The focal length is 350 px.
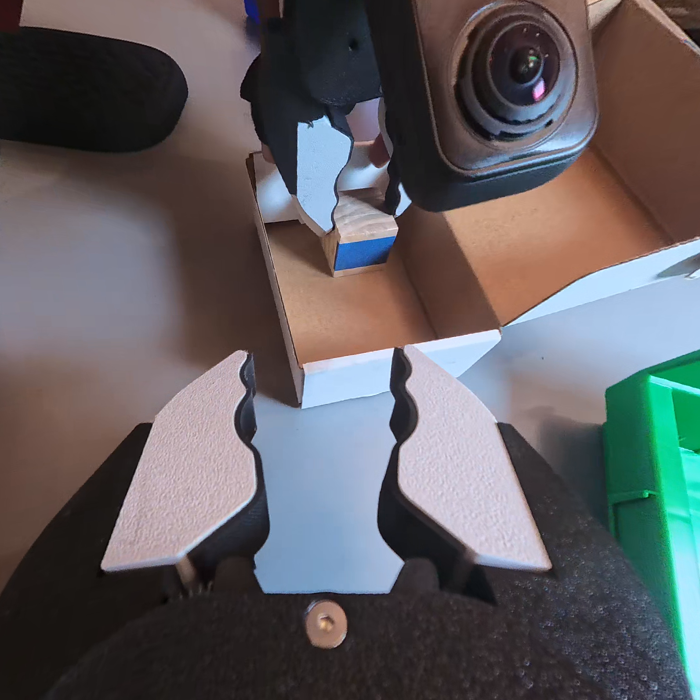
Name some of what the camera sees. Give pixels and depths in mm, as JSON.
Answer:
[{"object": "cube", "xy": [360, 253], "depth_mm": 243}, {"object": "white table", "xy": [87, 273], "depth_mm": 228}, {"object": "green plastic bin", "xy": [657, 433], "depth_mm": 177}, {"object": "box", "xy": [342, 319], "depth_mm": 241}, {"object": "black padded chair armrest", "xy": [55, 91], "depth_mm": 276}]

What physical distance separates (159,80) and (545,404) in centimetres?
39.1

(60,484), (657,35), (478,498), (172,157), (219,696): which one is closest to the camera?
(219,696)

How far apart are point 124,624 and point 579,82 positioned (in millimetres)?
135

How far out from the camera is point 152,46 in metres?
0.356

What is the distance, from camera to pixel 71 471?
0.171 meters

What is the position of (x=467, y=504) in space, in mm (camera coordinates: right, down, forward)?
(23, 31, 70)

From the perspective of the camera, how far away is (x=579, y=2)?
84 millimetres

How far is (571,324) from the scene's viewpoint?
0.270 m

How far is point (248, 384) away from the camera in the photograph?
10.9cm

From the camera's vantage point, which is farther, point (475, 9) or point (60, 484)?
point (60, 484)

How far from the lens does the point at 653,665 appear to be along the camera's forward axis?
0.159 ft

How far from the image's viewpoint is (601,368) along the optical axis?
0.255 m

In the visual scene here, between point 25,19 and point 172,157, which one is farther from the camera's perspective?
point 25,19

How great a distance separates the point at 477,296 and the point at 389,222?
7.6 centimetres

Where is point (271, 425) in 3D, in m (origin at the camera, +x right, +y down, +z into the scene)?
(-0.047, 0.044, 0.200)

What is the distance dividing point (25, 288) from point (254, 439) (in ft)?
0.589

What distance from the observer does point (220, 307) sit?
23.2cm
